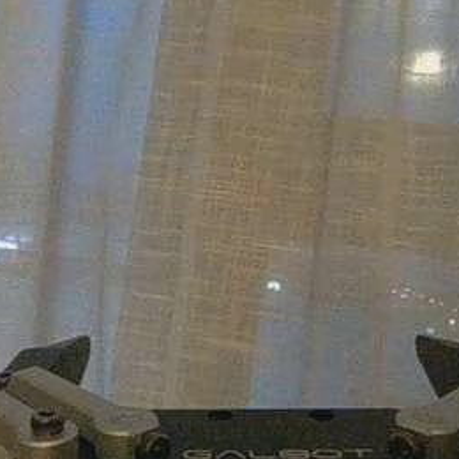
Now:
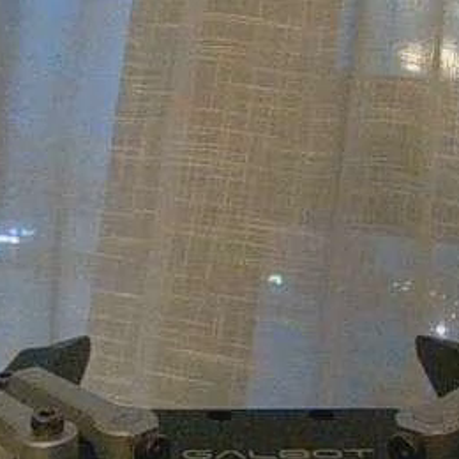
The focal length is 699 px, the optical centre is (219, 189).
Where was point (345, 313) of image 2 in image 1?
[327, 306]
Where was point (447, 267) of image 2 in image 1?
[404, 270]
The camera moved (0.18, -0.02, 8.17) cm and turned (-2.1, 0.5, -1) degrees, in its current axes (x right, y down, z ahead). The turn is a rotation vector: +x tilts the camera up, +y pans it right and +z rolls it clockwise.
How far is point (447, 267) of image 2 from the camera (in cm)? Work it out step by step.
Same point in image 1: (404, 270)
Lens distortion: small
With the camera's turn undone = (404, 270) rotated by (2.1, -0.5, 1) degrees = (396, 247)
Shift in x = 396 - 447 = -51 px
Pixels from centre = 396 - 219 = 177 px
Depth = (focal length * move right - pixels from centre * move ahead) / shift = (699 * 0.18 - 177 * 8.17) / (-51) = (125.82 - 1446.09) / (-51) = -1320.27 / (-51) = 25.9 cm
